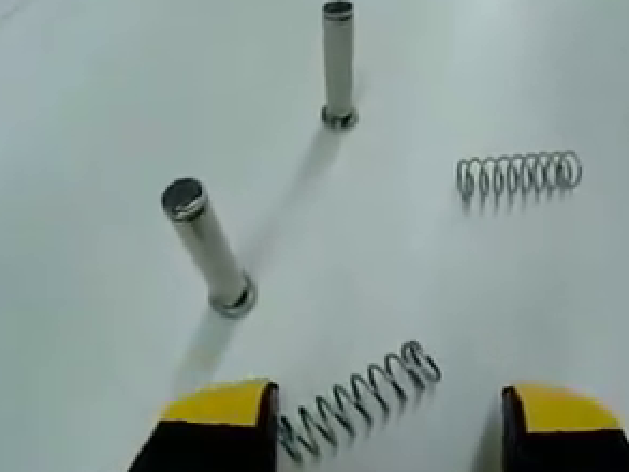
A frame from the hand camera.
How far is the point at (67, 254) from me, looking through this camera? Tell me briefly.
Roughly 0.173 m.

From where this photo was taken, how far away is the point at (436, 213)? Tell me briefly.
Somewhere near 0.170 m.

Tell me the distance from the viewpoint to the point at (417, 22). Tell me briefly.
About 0.243 m from the camera.

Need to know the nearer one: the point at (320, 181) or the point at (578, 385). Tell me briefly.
The point at (578, 385) is the nearer one.

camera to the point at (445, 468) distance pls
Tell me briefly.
That's 0.121 m.

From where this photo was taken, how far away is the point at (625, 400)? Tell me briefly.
Its depth is about 0.122 m.

